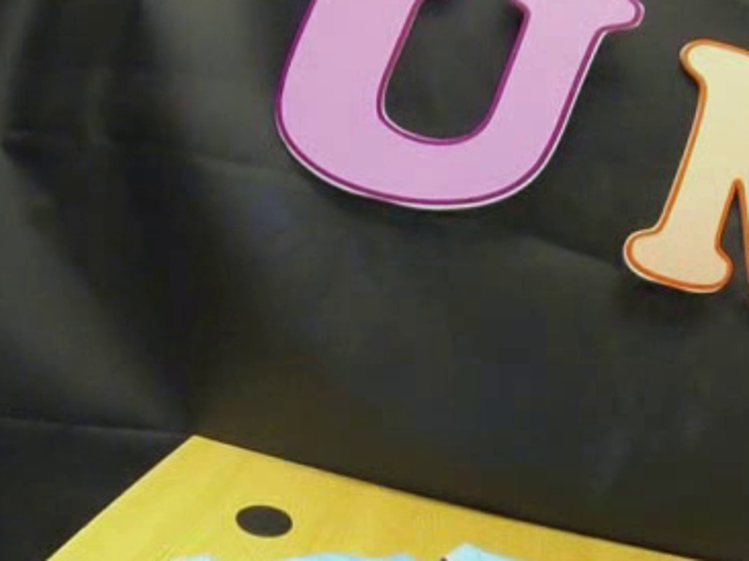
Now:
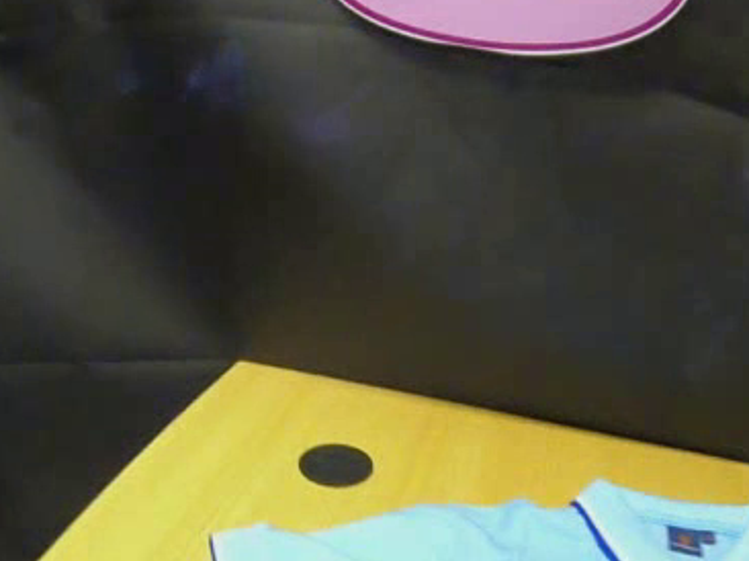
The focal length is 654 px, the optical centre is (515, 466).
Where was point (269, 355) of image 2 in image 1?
[217, 432]
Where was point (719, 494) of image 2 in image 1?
[564, 560]
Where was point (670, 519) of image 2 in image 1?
out of view
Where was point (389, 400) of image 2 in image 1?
[309, 475]
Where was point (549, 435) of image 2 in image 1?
[432, 508]
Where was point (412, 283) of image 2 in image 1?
[331, 384]
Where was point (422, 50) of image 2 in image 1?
[348, 198]
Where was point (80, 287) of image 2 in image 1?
[73, 364]
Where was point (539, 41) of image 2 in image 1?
[433, 198]
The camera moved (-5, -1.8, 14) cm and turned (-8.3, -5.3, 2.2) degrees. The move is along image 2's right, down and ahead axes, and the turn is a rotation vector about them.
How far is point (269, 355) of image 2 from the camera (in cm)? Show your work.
In image 1: (217, 432)
Lens distortion: too large to triangulate
Estimated depth ~ 51.8 cm
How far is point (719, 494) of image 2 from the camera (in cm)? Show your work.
In image 1: (564, 560)
Lens distortion: too large to triangulate
Estimated depth ~ 50.3 cm
